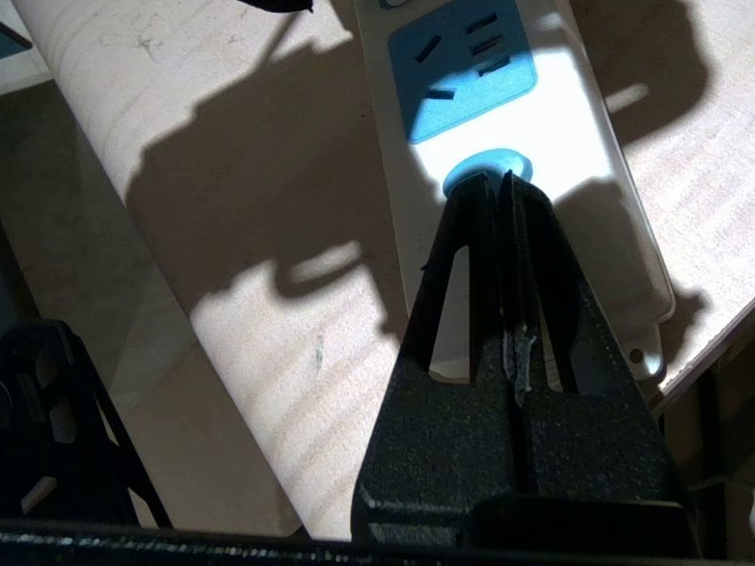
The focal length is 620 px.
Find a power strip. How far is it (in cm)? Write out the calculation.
Position in the image: (481, 80)
Endpoints: (387, 183), (603, 106)
Size in the image = √((603 − 387)² + (183 − 106)²) = 229 px
Actual size ≈ 5.1 cm
Distance from the camera = focal length × actual size / size in the image = 620 × 5.1 / 229 = 13.8 cm
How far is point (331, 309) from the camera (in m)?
0.186
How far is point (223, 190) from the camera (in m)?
0.211
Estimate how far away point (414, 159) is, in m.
0.143
